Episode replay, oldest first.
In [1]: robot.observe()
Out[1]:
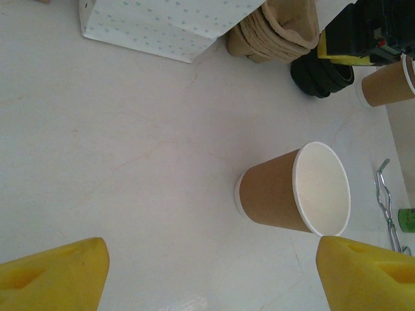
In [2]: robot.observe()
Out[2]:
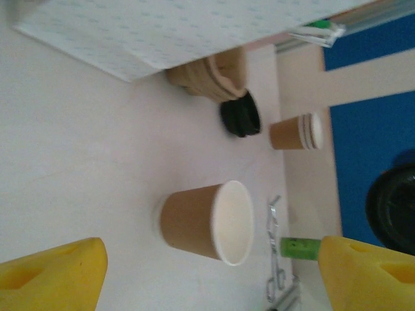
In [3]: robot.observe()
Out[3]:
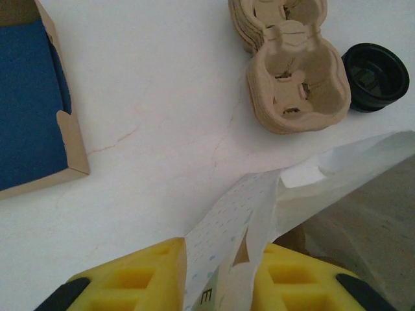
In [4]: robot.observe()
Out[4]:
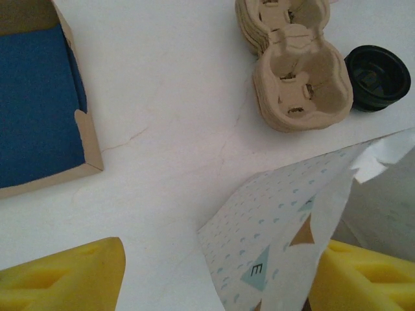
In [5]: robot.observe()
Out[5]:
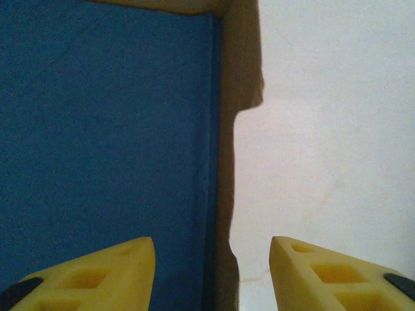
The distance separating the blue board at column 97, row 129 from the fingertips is 0.098 meters.
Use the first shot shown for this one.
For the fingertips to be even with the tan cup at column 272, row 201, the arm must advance 0.121 meters.
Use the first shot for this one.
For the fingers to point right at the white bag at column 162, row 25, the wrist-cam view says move up.
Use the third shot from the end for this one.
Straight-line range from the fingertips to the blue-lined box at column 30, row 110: 0.303 meters.
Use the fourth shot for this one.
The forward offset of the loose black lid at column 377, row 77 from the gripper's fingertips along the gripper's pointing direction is 0.303 meters.
